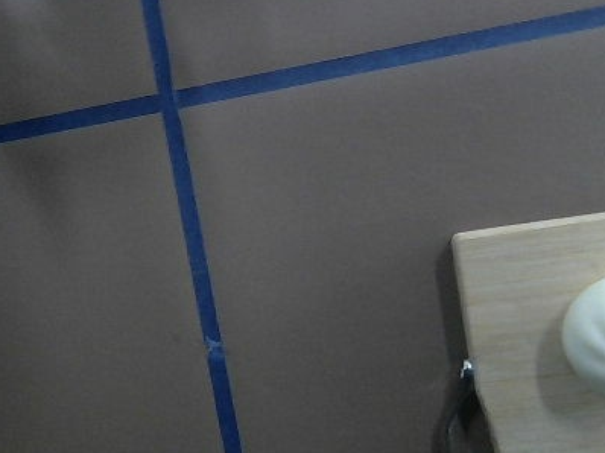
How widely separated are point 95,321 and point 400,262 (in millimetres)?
168

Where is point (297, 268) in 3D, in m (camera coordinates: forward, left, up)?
(0.372, 0.003, -0.022)

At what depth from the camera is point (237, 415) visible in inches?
14.91

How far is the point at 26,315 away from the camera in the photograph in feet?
1.27

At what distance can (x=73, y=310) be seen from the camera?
0.38 meters

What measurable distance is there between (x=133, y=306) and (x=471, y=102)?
207mm

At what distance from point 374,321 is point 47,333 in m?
0.18

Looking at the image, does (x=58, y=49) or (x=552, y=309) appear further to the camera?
(x=58, y=49)

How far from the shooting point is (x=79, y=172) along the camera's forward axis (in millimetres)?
380

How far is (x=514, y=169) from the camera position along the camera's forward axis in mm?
358

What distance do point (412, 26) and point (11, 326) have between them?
27.0cm

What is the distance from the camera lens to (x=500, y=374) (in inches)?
13.79

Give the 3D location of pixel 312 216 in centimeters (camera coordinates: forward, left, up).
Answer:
(36.9, -0.5, 0.5)

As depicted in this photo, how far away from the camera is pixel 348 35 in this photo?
0.36 metres

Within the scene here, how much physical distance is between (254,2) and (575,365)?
9.34 inches

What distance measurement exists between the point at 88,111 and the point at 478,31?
20.7cm

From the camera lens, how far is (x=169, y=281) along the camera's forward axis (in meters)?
0.38

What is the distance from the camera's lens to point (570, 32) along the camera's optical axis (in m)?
0.35

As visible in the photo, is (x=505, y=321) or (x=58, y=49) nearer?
(x=505, y=321)

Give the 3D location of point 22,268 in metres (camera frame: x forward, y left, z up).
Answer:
(0.386, 0.155, -0.023)
